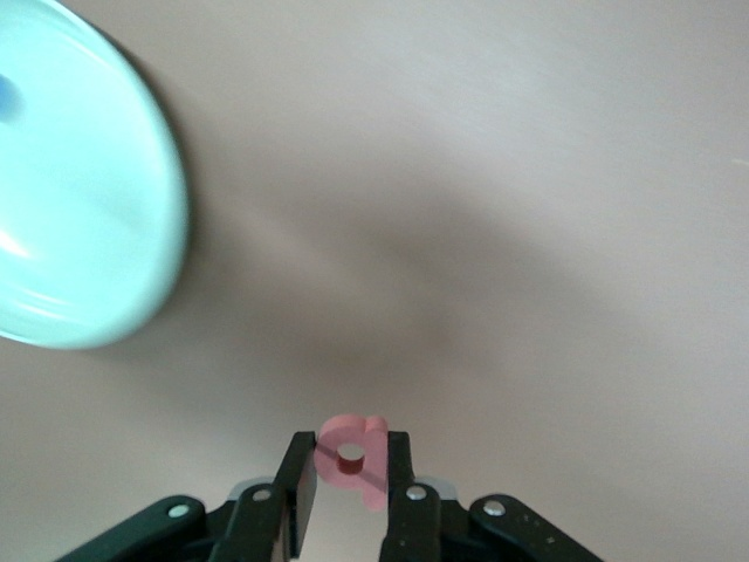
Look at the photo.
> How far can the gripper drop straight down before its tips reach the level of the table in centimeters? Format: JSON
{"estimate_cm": 11.2}
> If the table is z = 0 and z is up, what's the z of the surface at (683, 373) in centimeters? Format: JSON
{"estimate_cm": 0.0}
